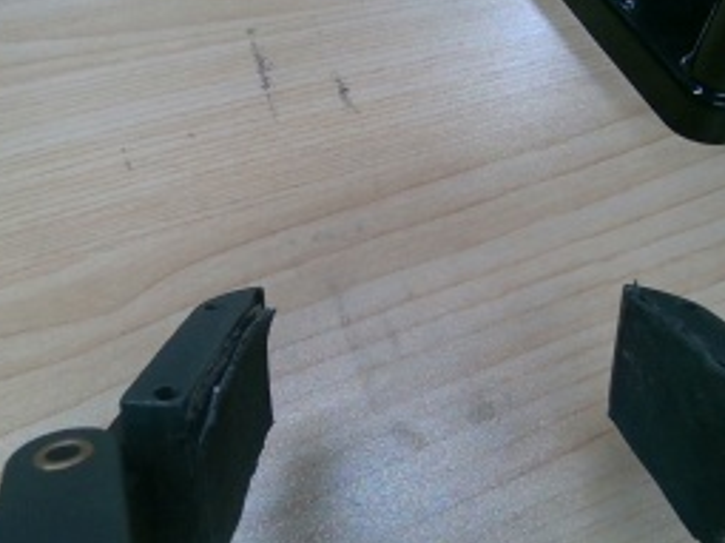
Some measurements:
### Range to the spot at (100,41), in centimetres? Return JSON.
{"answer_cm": 20.0}

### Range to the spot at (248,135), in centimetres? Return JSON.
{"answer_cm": 17.5}

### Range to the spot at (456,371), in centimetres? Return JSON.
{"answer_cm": 13.3}

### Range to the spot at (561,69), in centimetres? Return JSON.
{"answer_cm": 18.2}

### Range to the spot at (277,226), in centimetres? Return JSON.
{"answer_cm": 15.7}

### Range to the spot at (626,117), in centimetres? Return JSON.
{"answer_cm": 17.0}

